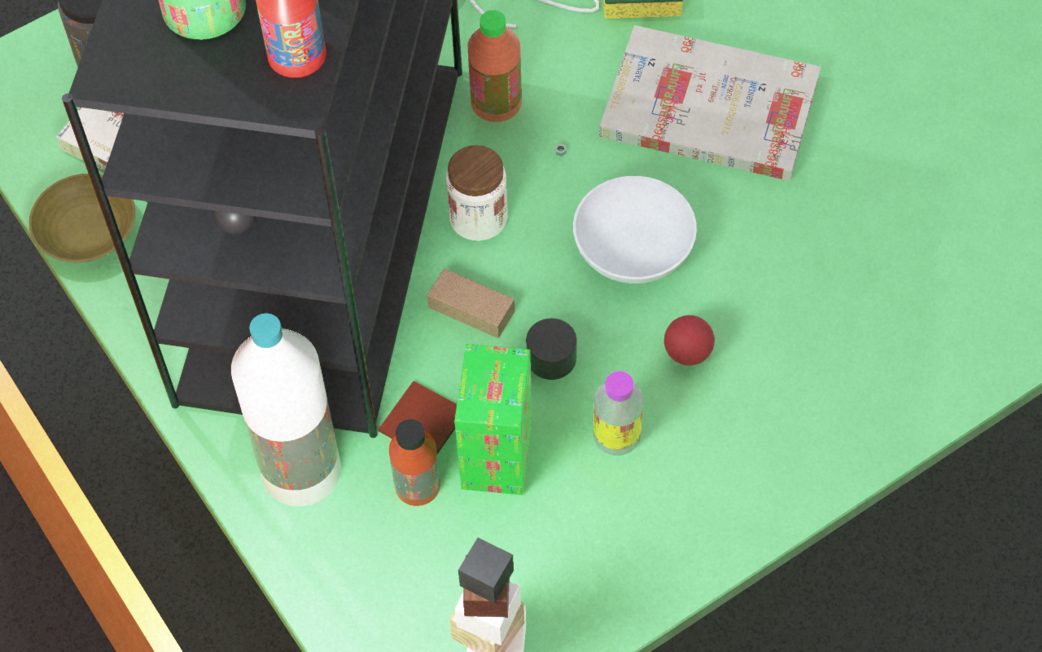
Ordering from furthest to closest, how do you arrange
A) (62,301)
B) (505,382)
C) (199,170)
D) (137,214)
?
(62,301)
(137,214)
(505,382)
(199,170)

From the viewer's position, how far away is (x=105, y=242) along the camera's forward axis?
2339 millimetres

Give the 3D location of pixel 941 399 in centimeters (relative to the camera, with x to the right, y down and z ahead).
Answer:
(46.9, 8.2, 221.9)

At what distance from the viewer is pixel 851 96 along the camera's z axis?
2.43 meters

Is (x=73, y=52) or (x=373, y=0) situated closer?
(x=373, y=0)

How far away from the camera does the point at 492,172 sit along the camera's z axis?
2255 millimetres

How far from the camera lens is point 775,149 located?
2.37 m

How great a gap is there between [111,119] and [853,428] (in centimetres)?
95.5

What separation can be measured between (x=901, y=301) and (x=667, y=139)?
0.34 m

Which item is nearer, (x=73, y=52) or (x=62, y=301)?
(x=73, y=52)

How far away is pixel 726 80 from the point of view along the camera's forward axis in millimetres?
2423

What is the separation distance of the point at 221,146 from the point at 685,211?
0.64m

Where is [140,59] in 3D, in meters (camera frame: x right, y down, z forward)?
(-0.337, -0.235, 1.762)

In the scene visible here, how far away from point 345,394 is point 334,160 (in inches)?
16.50

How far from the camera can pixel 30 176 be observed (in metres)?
2.39

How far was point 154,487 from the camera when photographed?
3.10 m

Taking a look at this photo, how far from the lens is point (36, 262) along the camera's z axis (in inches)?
130.40
